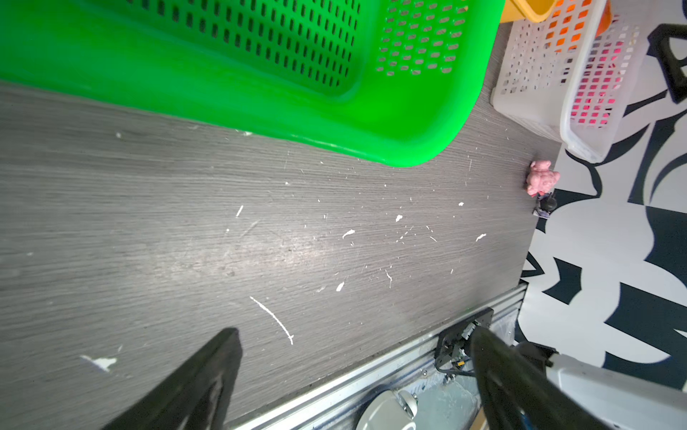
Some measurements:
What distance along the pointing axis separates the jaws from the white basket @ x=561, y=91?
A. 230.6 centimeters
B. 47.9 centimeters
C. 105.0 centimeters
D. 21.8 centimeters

D

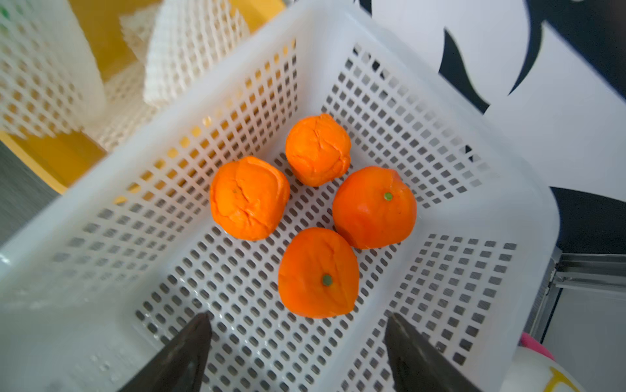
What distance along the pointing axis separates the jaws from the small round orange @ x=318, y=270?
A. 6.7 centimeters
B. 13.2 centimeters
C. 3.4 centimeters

A

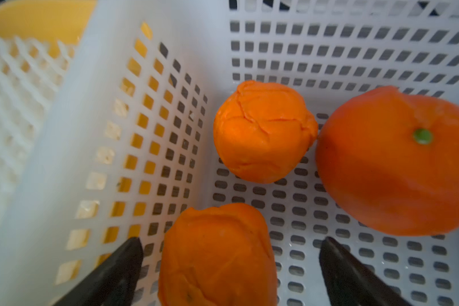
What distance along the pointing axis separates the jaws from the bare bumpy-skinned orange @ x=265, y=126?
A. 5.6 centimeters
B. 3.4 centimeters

B

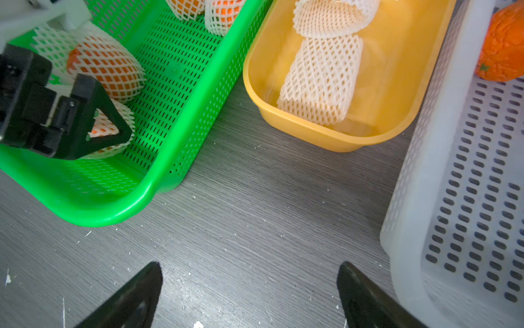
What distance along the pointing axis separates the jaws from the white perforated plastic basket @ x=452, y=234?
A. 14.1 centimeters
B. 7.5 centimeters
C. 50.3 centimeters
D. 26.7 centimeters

B

